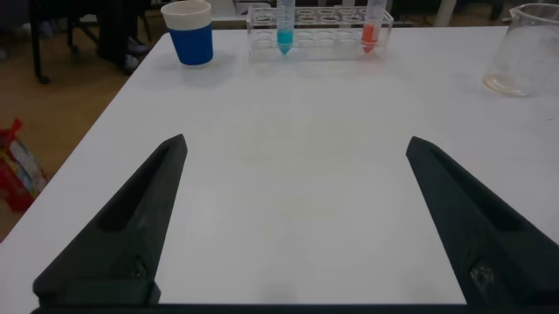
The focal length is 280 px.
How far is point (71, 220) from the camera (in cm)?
26.3
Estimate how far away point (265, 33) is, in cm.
55.8
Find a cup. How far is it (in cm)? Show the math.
Pixel: (190, 43)
Endpoints: (170, 33), (211, 31)
Size in pixels = sqrt((211 - 170)**2 + (33 - 31)**2) = 41 px
Physical size ~ 6.3 cm
Distance from the camera = focal length * physical size / size in pixels = 280 * 6.3 / 41 = 43.0 cm
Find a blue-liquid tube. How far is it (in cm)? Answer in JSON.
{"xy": [286, 12], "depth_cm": 44.6}
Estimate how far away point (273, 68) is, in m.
0.478
